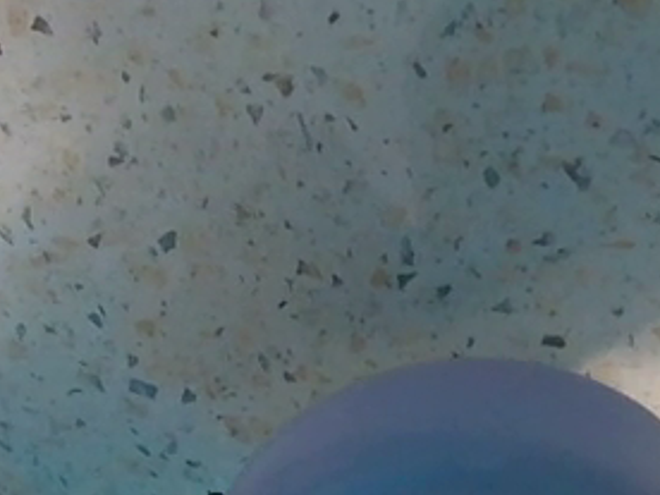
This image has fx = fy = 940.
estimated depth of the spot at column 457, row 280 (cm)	11.4
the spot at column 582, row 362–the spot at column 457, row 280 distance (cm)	1.8
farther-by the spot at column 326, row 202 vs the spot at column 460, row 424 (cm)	4.2
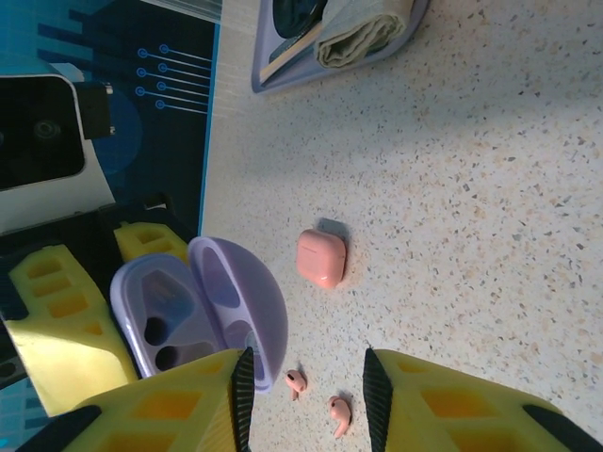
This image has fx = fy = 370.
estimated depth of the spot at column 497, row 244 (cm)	18.7
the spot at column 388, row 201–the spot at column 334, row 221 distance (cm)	6.9
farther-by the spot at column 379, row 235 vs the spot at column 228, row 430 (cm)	19.9
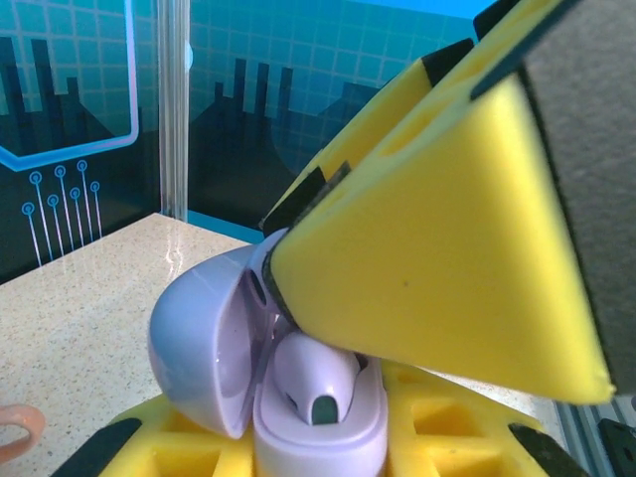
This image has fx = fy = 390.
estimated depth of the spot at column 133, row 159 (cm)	67.7
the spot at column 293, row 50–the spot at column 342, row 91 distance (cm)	10.3
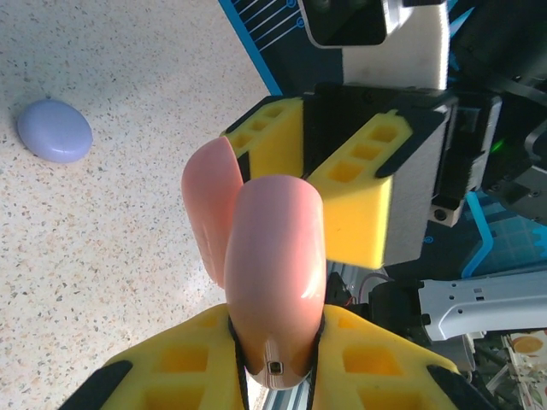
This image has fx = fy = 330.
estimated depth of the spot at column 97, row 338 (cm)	23.9
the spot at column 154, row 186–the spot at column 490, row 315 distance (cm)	39.4
